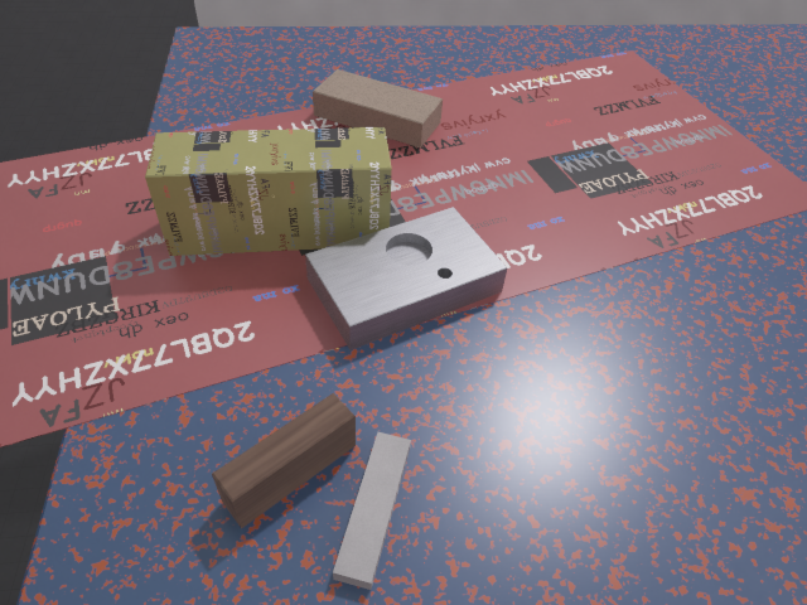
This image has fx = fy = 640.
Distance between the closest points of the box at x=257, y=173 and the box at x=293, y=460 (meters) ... 0.13 m
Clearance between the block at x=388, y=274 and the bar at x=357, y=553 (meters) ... 0.06 m
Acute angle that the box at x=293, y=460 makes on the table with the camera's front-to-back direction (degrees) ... 46 deg
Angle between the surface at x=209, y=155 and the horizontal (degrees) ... 0 deg
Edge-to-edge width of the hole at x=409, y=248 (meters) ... 0.03 m
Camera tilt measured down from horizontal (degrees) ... 48 deg
